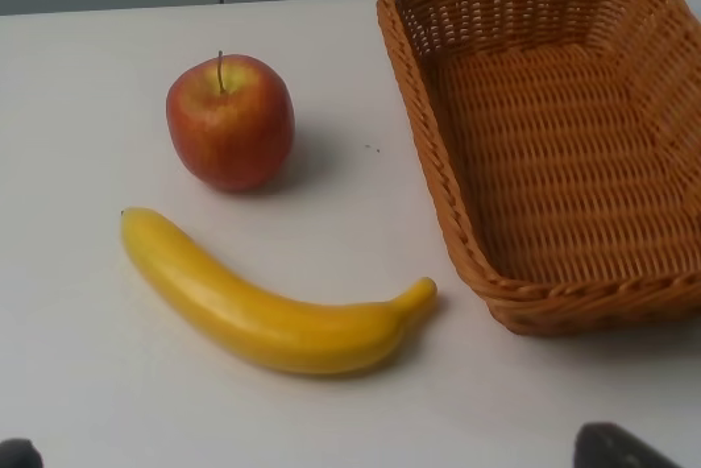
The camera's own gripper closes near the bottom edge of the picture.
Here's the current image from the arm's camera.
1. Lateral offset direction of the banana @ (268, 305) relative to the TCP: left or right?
left
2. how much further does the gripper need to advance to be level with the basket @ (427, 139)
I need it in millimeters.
342 mm
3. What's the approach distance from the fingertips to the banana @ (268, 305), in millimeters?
279 mm
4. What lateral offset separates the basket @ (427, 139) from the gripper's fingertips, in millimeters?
right 78 mm
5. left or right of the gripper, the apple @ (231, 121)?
left
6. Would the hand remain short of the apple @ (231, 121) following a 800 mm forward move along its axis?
nope
